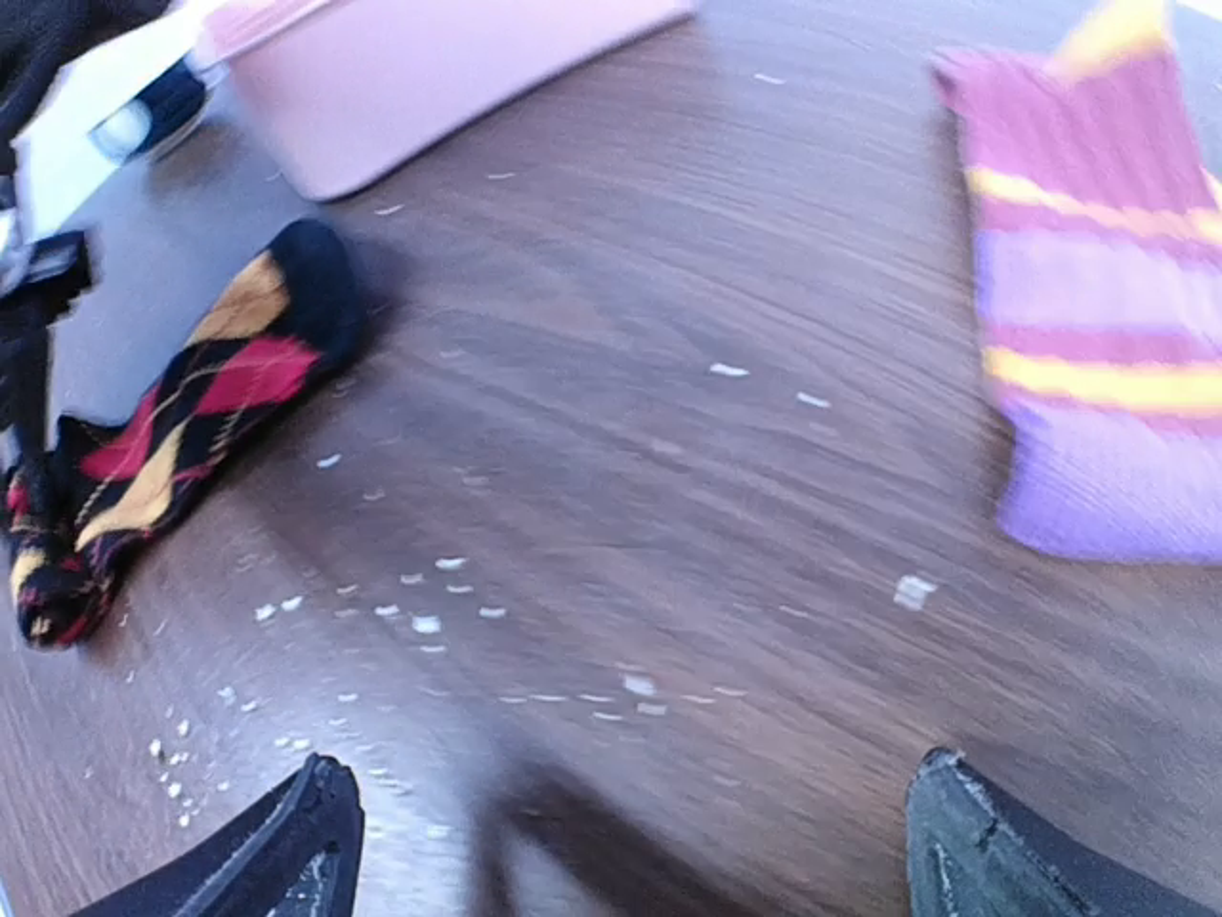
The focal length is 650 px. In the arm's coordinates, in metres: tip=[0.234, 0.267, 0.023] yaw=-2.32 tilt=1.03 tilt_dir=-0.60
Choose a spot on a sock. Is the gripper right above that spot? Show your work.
Sock: pixel (1096, 214)
Going straight down, the gripper lands at: (652, 806)
Error right in the image: about 0.125 m
Error up in the image: about 0.114 m
Image right, in the arm's axes = (cos(yaw), sin(yaw)) = (cos(-2.32), sin(-2.32)) = (-0.681, -0.732)
Image up, in the arm's axes = (-sin(yaw), cos(yaw)) = (0.732, -0.681)
Move = error right * image right + error up * image up = 0.125 * (-0.681, -0.732) + 0.114 * (0.732, -0.681) = (-0.002, -0.169) m
Goal = tip + move = (0.234, 0.267) + (-0.002, -0.169) = (0.232, 0.098) m
Length of the move = sqrt((-0.002)^2 + (-0.169)^2) = 0.169 m
Lined up (within 0.02 m)? 0.169 >= 0.02, so no
